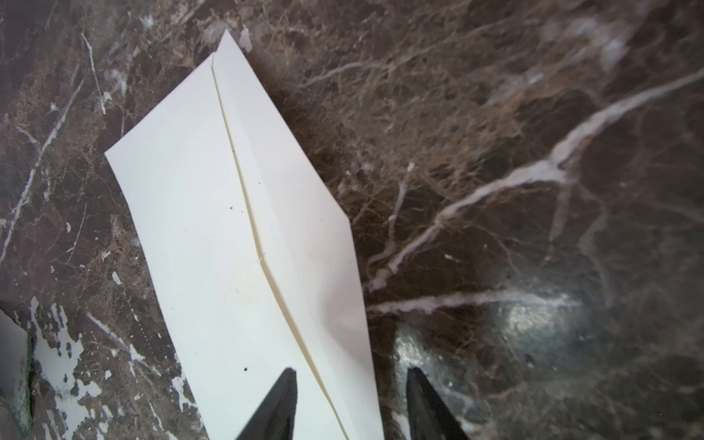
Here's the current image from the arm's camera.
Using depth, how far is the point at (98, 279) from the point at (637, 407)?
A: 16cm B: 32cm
B: 32cm

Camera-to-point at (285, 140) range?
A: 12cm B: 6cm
A: 12cm

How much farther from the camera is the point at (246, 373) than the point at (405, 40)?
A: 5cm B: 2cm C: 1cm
A: 5cm

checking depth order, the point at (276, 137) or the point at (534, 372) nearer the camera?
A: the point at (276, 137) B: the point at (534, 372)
B: the point at (534, 372)

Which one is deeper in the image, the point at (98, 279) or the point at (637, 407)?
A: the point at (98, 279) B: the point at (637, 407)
A: the point at (98, 279)

